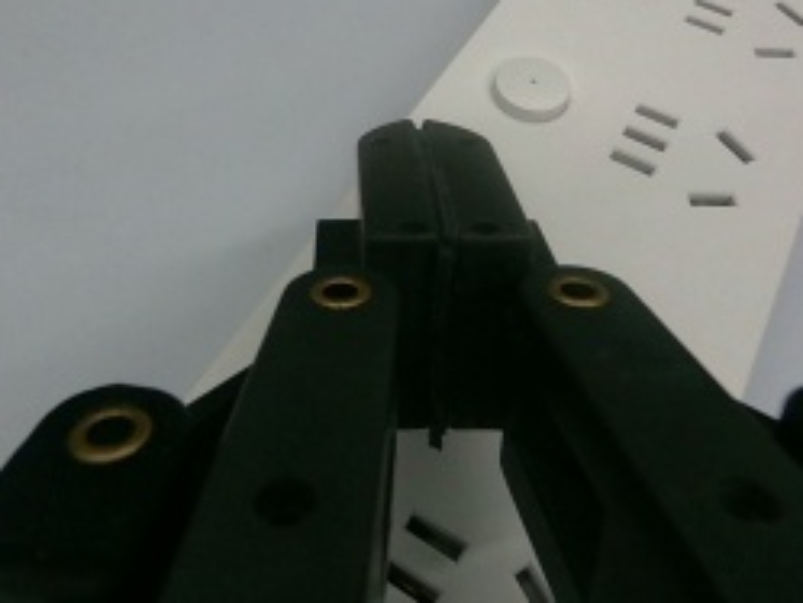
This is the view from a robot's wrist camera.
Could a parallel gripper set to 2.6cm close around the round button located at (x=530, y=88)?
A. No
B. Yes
B
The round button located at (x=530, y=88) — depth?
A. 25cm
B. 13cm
B
